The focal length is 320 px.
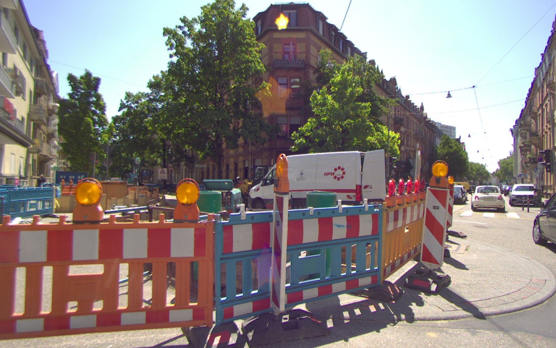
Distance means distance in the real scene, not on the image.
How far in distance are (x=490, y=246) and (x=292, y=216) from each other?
6004 mm

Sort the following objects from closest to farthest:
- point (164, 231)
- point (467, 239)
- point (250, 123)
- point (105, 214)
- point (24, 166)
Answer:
point (105, 214), point (467, 239), point (164, 231), point (250, 123), point (24, 166)

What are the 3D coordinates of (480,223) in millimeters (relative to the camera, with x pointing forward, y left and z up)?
(11569, -7440, -1753)

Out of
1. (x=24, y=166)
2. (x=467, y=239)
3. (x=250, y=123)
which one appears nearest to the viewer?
(x=467, y=239)

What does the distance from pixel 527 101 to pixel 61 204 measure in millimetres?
67783

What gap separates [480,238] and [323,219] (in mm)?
6981

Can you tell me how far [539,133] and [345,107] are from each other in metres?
34.6

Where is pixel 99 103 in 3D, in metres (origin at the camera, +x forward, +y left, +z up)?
(33.96, 18.93, 7.19)

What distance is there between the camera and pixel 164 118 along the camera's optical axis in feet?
83.1

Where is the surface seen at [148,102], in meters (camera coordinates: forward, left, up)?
(43.75, 17.77, 9.38)

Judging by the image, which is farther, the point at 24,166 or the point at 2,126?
the point at 24,166

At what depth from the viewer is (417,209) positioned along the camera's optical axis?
16.5 feet

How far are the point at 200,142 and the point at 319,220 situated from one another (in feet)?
88.4

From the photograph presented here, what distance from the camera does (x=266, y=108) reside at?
26671 millimetres

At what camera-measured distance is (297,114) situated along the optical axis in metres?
30.0

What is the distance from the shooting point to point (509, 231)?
9.74 meters

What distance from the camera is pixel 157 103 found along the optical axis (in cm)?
5086

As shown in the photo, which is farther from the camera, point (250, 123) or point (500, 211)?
point (250, 123)

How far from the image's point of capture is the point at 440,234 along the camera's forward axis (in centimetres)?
461

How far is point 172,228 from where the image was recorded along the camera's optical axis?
30.5 feet

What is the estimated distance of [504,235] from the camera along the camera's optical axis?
8.89m

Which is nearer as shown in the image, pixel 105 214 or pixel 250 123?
pixel 105 214

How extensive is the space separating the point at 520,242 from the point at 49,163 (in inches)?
2273
